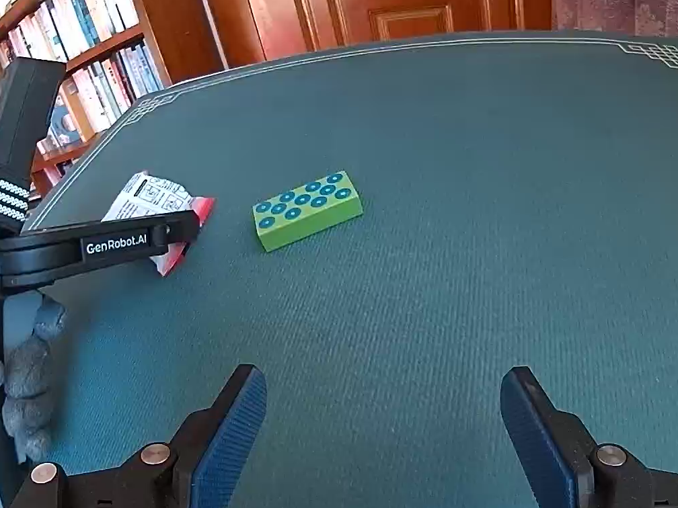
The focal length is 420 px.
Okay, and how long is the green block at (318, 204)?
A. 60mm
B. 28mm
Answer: A.
